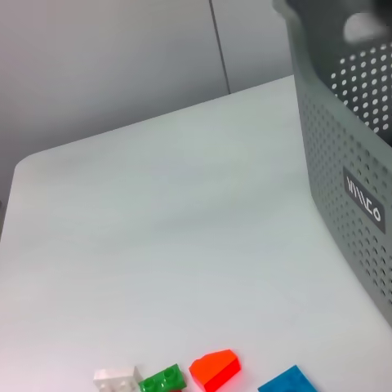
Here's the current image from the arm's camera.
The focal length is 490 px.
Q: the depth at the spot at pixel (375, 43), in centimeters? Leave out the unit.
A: 44.4
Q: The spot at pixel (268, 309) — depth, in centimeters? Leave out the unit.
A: 38.9
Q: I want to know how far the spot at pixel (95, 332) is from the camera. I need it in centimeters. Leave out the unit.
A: 41.5
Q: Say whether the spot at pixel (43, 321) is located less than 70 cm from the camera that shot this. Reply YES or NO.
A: YES.
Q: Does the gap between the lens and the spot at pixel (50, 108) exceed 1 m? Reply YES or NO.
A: NO.
